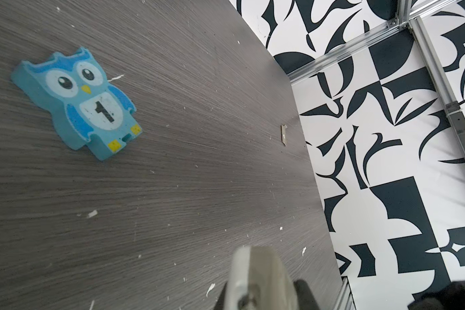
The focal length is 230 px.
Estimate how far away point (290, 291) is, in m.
0.067
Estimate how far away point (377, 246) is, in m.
0.742
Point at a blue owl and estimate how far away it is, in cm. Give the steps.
Location: (66, 85)
Edges: (52, 121), (106, 76)
Span in the image = √((106 − 52)² + (121 − 76)²) = 70 px
Actual span ≈ 4.8 cm
Depth = focal length × actual span / span in the image = 230 × 4.8 / 70 = 15.8 cm
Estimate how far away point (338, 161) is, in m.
0.824
